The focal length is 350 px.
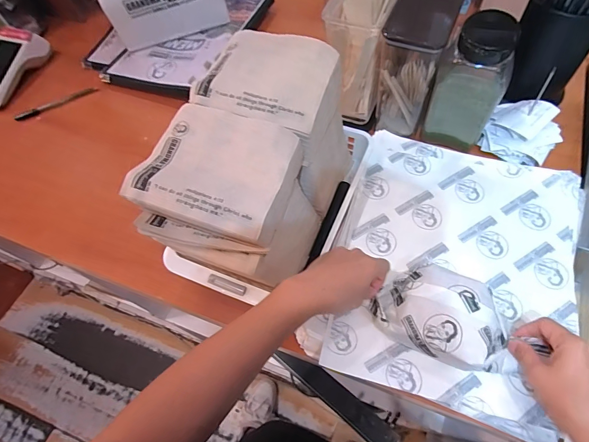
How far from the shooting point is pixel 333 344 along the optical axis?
408 millimetres

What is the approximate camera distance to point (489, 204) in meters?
0.490

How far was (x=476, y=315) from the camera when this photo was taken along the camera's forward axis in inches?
14.63

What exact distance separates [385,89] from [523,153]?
0.230 metres

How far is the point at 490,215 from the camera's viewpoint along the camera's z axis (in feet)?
1.578

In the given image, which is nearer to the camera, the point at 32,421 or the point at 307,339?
the point at 307,339

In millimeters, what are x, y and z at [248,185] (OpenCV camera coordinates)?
(-44, -35, 345)

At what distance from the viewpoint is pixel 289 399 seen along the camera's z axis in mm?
1167

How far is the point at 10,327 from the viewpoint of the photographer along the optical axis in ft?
4.406

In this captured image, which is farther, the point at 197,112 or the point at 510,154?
the point at 510,154

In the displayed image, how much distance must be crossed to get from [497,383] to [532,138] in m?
0.353

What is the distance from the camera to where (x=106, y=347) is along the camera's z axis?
1.321 metres

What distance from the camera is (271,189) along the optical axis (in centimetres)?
34.1

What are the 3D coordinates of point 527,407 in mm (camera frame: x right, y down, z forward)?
(255, 204, 361)

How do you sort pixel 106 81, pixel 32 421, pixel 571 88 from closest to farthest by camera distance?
pixel 571 88 < pixel 106 81 < pixel 32 421

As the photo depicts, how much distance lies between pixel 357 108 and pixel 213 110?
10.85 inches

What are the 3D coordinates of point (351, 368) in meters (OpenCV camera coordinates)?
(0.066, 0.168, 0.392)

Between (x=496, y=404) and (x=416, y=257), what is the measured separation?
19.0 centimetres

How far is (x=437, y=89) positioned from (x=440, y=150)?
102 millimetres

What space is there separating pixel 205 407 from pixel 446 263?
1.101ft

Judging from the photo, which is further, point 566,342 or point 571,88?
point 571,88

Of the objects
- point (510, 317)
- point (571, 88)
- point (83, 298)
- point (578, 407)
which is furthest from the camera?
point (83, 298)

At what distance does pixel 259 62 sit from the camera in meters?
0.404
